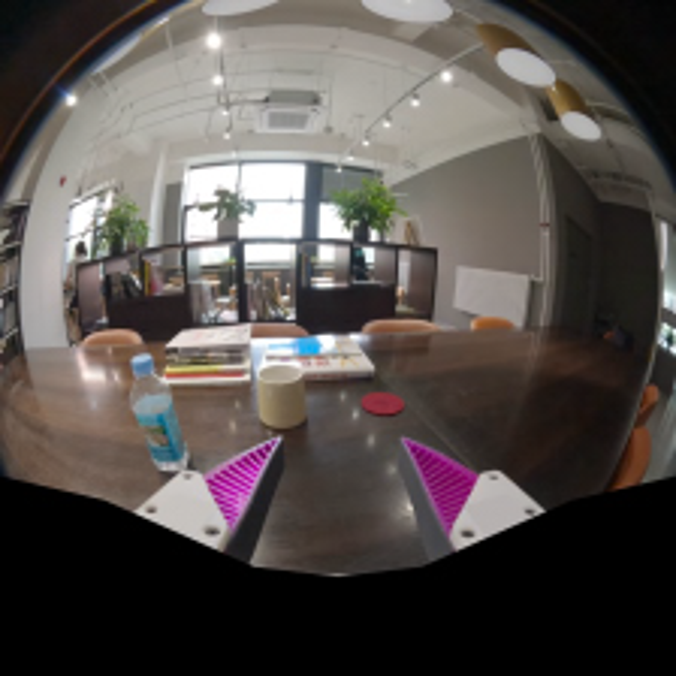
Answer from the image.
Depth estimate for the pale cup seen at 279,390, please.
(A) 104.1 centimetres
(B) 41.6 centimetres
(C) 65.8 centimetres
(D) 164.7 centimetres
(B)

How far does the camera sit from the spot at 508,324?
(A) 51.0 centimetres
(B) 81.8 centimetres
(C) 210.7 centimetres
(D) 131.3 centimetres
(D)

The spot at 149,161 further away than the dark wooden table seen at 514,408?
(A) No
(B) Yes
(B)

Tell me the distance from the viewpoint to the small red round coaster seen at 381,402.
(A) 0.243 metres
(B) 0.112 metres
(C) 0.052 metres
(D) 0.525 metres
(D)

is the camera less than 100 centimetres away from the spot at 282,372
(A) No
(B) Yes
(B)

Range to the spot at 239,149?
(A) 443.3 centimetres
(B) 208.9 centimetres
(A)

